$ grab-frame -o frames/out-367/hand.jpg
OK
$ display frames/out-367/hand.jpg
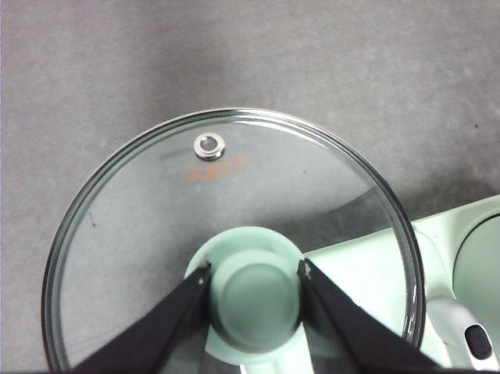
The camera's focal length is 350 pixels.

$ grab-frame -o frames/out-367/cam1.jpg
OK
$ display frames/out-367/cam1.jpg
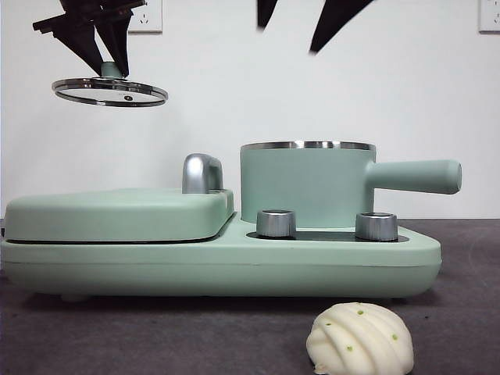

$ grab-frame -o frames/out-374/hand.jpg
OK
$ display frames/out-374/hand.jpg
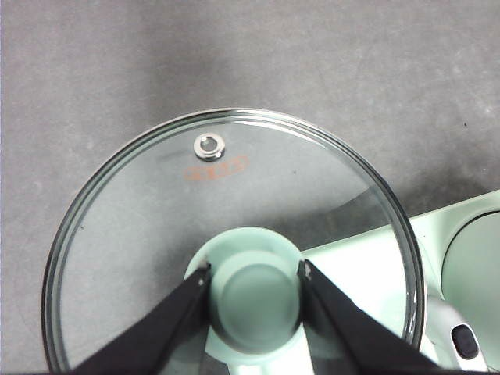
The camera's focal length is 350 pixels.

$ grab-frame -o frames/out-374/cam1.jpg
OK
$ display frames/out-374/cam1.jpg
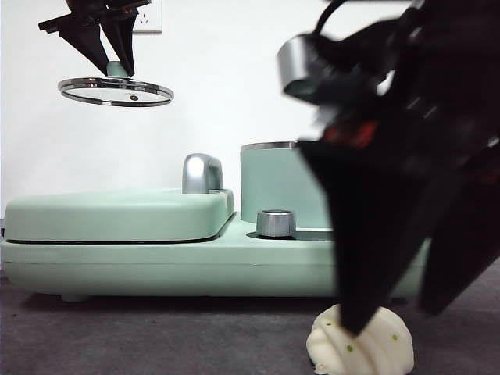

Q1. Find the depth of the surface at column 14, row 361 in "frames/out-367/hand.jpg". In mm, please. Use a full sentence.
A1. Measured from the camera, the surface at column 14, row 361 in "frames/out-367/hand.jpg" is 333 millimeters away.

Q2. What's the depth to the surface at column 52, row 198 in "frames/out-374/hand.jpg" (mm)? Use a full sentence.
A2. The estimated depth of the surface at column 52, row 198 in "frames/out-374/hand.jpg" from the camera is 366 millimeters.

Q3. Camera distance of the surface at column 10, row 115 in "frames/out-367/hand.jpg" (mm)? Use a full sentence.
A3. The surface at column 10, row 115 in "frames/out-367/hand.jpg" is at a depth of 379 millimeters.

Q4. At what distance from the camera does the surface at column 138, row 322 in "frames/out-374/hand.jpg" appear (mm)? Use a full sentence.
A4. The z-distance from the camera to the surface at column 138, row 322 in "frames/out-374/hand.jpg" is 84 millimeters.

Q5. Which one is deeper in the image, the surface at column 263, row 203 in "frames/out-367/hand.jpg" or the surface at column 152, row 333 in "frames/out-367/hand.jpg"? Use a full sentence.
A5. Between the surface at column 152, row 333 in "frames/out-367/hand.jpg" and the surface at column 263, row 203 in "frames/out-367/hand.jpg", the more distant from the lens is the surface at column 263, row 203 in "frames/out-367/hand.jpg".

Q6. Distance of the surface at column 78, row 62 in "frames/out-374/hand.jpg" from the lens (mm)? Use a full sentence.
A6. From the lens, the surface at column 78, row 62 in "frames/out-374/hand.jpg" is about 399 millimeters away.

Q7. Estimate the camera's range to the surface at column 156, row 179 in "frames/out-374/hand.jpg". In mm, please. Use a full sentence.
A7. The surface at column 156, row 179 in "frames/out-374/hand.jpg" has a depth from the camera of 380 millimeters.

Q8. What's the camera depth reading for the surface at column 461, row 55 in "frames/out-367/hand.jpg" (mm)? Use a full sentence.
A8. The surface at column 461, row 55 in "frames/out-367/hand.jpg" is at a depth of 455 millimeters.

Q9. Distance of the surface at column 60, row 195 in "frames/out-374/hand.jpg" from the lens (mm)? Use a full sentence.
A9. In camera coordinates, the surface at column 60, row 195 in "frames/out-374/hand.jpg" has a depth of 368 millimeters.

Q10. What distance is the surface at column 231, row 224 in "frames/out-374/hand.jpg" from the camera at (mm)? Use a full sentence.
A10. From where the picture was taken, the surface at column 231, row 224 in "frames/out-374/hand.jpg" is about 381 millimeters away.

